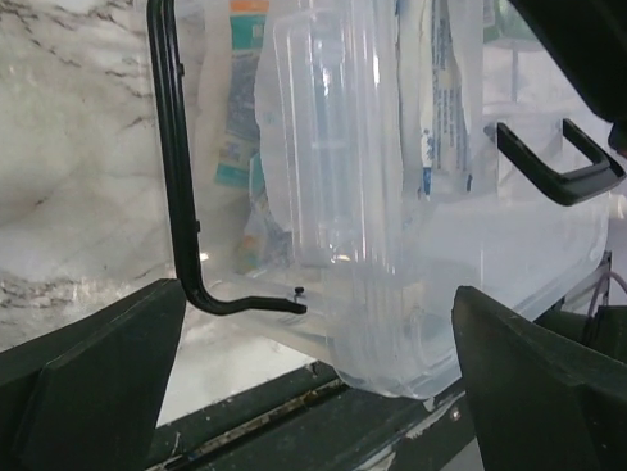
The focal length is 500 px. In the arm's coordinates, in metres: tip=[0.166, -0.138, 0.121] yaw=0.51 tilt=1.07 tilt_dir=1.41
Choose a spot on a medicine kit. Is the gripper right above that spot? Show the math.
Medicine kit: pixel (377, 146)
Going straight down, the gripper lands at: (312, 296)
Error right in the picture ≈ 0.012 m
Error up in the picture ≈ 0.044 m
Picture right, in the arm's axes = (cos(yaw), sin(yaw)) = (cos(0.51), sin(0.51)) = (0.873, 0.488)
Picture up, in the arm's axes = (-sin(yaw), cos(yaw)) = (-0.488, 0.873)
Move = error right × picture right + error up × picture up = 0.012 × (0.873, 0.488) + 0.044 × (-0.488, 0.873) = (-0.011, 0.044) m
Goal = tip + move = (0.166, -0.138) + (-0.011, 0.044) = (0.155, -0.094) m
Length of the move = √((-0.011)² + 0.044²) = 0.045 m
Lined up (within 0.02 m)? 0.045 ≥ 0.02, so no
